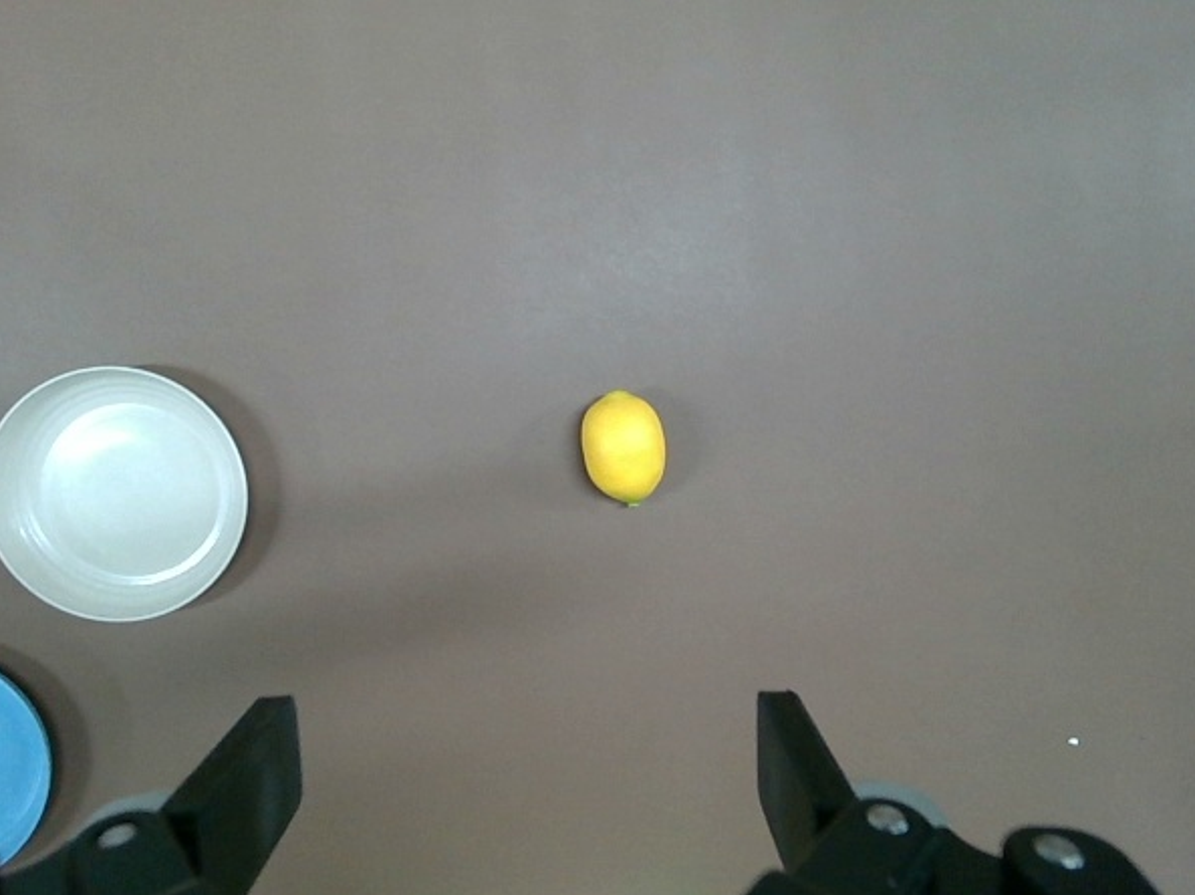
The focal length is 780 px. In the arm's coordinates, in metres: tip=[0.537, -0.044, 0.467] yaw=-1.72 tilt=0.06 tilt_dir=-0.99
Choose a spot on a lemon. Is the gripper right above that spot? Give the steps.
Lemon: pixel (625, 444)
Going straight down, the gripper lands at: (538, 449)
Offset right in the image ≈ 0.066 m
Offset up in the image ≈ 0.008 m
Image right, in the arm's axes = (cos(yaw), sin(yaw)) = (cos(-1.72), sin(-1.72)) = (-0.149, -0.989)
Image up, in the arm's axes = (-sin(yaw), cos(yaw)) = (0.989, -0.149)
Move = offset right · image right + offset up · image up = 0.066 · (-0.149, -0.989) + 0.008 · (0.989, -0.149) = (-0.002, -0.066) m
Goal = tip + move = (0.537, -0.044) + (-0.002, -0.066) = (0.535, -0.110) m
Length of the move = √((-0.002)² + (-0.066)²) = 0.066 m
Lined up (within 0.02 m)? 0.066 ≥ 0.02, so no
